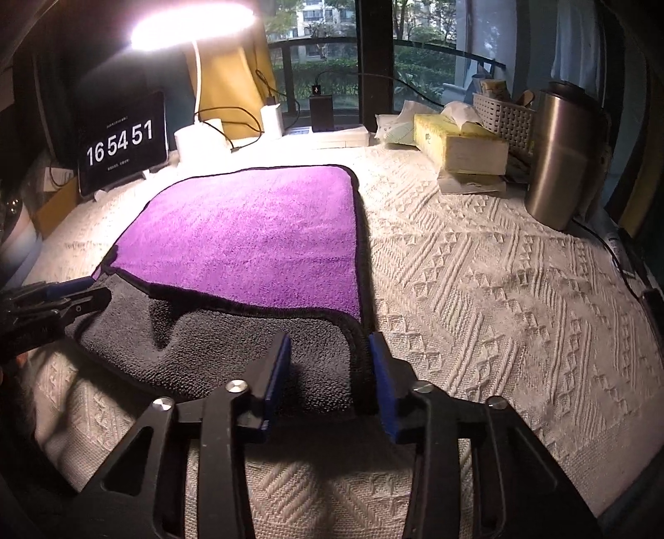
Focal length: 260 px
Depth difference? the spot at column 439, row 117 vs. the spot at column 288, row 227. I need it in mm.
80
So how far away from us is the spot at column 350, row 302 in this picture? I need it in mm.
162
Is the separation between the spot at column 133, row 406 and the camera under 200 mm? True or false?
true
